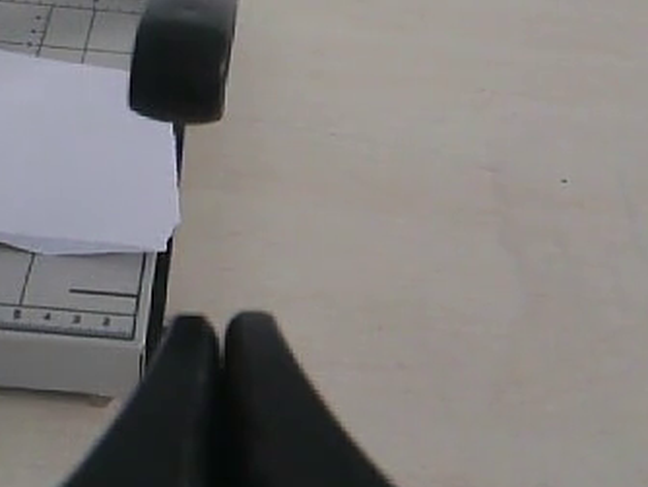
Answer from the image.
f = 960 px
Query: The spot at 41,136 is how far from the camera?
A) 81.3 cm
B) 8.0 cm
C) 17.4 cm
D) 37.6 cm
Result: D)
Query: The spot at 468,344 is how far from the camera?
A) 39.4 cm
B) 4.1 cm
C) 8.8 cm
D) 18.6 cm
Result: A)
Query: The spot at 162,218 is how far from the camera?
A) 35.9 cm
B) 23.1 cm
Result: A)
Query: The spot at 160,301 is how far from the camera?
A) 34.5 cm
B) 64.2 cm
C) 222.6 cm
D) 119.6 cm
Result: A)
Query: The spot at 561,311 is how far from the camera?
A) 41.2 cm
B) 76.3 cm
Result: A)
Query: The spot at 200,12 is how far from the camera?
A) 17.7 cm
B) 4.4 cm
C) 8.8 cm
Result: A)
